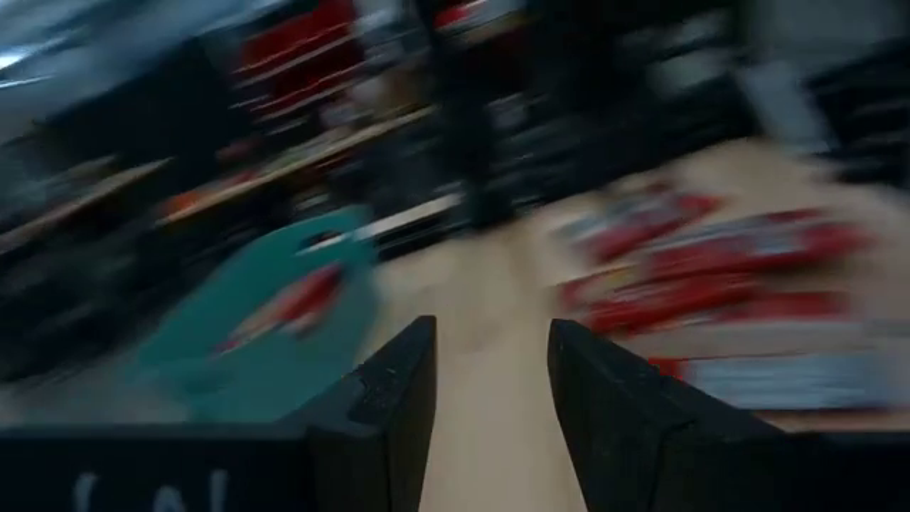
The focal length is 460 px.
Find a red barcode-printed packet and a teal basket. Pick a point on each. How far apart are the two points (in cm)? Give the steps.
Red barcode-printed packet: at (791, 239), depth ≈ 36.6 cm
Teal basket: at (245, 386), depth ≈ 40.3 cm
Gap across the image ≈ 47.2 cm
Depth gap = 40.3 - 36.6 = 3.7 cm
Total distance = √(gap across the image² + depth gap²) = √(47.2² + 3.7²) = 47.3 cm
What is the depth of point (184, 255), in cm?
297.0
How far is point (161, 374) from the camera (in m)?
0.405
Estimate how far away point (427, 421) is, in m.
0.090
